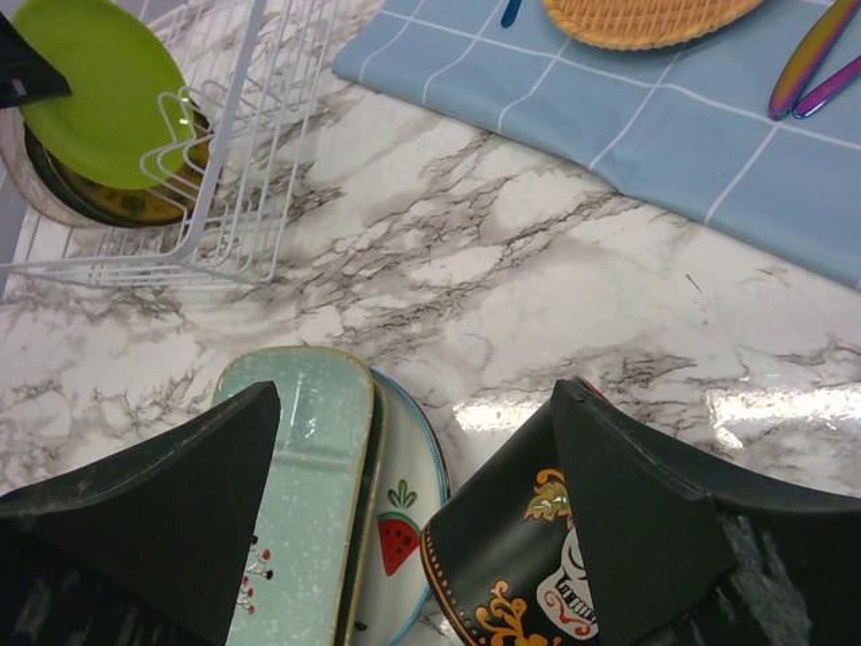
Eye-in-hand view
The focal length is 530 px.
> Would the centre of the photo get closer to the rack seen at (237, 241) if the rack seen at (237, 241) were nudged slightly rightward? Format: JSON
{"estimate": "yes"}
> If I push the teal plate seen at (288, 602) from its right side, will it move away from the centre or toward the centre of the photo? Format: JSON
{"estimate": "away from the centre"}
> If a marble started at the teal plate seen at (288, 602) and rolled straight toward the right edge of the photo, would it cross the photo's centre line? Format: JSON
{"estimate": "yes"}
